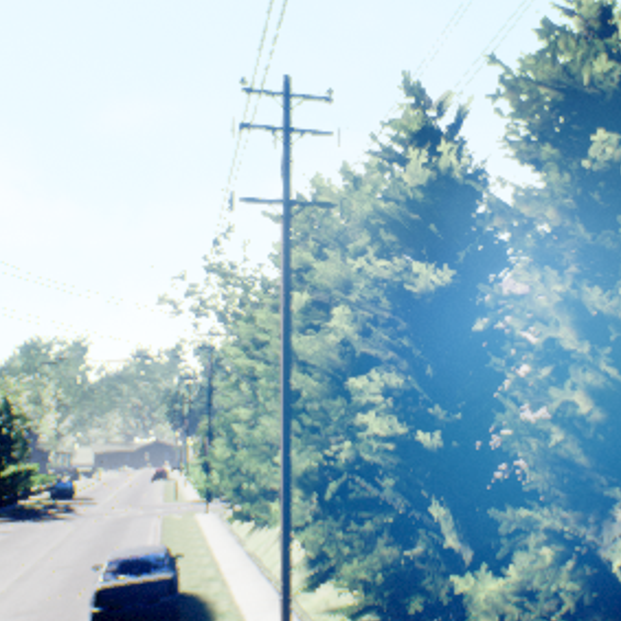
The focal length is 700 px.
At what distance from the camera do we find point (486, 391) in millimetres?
12066

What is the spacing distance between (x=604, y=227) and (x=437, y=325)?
5569mm

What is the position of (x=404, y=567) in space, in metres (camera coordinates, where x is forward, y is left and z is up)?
(11.22, -1.57, -3.94)

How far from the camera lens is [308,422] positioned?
17669 mm

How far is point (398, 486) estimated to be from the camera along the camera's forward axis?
12121mm

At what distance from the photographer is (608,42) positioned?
23.6ft

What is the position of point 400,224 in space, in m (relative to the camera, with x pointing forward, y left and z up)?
(12.99, -1.77, 1.64)

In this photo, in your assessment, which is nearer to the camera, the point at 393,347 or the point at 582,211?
the point at 582,211

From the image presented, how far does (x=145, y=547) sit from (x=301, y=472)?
4.92 meters

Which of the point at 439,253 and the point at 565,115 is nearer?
the point at 565,115

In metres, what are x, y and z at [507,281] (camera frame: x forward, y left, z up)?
(27.61, -8.17, 1.20)

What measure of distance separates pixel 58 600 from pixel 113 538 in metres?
14.9

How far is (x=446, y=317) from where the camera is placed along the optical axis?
40.1 ft

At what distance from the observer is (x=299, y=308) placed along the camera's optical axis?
925 inches

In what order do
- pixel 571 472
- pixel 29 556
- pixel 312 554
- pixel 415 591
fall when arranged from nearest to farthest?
1. pixel 571 472
2. pixel 415 591
3. pixel 312 554
4. pixel 29 556

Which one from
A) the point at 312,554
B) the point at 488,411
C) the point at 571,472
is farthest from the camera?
the point at 312,554

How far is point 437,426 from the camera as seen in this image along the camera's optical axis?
11.7m

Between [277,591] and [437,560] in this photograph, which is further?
[277,591]

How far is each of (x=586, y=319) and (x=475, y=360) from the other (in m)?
6.05

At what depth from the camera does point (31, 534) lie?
41.6 metres

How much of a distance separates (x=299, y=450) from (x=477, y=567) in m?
6.88

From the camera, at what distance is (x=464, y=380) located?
1258 cm

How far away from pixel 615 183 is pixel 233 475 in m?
28.8
